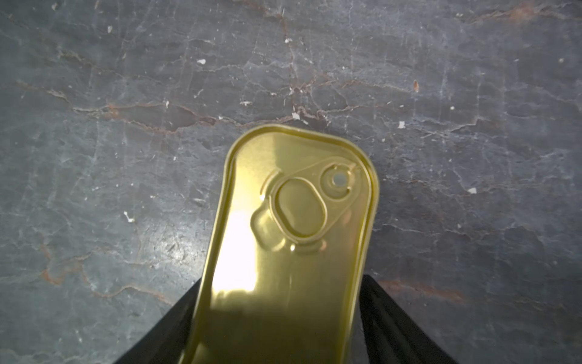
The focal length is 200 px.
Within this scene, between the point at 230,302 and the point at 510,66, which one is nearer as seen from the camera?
the point at 230,302

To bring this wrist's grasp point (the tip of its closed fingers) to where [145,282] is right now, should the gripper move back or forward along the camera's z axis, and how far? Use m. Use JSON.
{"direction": "forward", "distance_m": 0.026}

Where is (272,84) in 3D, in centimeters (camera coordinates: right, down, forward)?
(-0.9, -5.3, 13.0)

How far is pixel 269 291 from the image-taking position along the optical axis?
0.07 metres

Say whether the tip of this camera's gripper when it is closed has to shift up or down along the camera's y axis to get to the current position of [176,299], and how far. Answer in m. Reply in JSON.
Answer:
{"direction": "down", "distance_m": 0.018}

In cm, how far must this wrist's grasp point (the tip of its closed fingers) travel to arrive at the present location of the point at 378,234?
6.2

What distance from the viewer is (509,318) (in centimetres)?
10.9

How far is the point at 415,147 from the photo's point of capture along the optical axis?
0.399 ft

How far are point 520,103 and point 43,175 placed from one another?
299 millimetres

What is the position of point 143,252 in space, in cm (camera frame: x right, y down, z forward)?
(-8.5, 4.4, 12.3)

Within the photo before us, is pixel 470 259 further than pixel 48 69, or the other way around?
pixel 48 69

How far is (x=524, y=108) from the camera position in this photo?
0.397 ft

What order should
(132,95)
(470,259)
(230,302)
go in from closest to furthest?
1. (230,302)
2. (470,259)
3. (132,95)

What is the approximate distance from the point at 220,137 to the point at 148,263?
8.3 cm

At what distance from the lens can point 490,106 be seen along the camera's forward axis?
0.12 meters

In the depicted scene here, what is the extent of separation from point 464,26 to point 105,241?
25.7 centimetres

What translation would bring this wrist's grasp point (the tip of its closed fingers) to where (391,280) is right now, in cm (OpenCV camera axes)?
(6.0, 0.5, 2.0)

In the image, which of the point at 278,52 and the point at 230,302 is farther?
the point at 278,52

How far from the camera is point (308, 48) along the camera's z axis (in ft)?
0.43

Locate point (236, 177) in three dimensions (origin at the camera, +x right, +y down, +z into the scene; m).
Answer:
(-0.018, 0.001, 0.075)

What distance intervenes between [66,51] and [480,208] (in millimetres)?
282

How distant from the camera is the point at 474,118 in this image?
0.399 feet

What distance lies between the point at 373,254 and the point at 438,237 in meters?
0.04

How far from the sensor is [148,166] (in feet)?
0.42

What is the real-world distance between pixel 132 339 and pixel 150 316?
15 millimetres

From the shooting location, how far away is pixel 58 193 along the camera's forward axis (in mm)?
130

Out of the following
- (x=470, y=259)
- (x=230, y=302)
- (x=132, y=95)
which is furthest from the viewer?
(x=132, y=95)
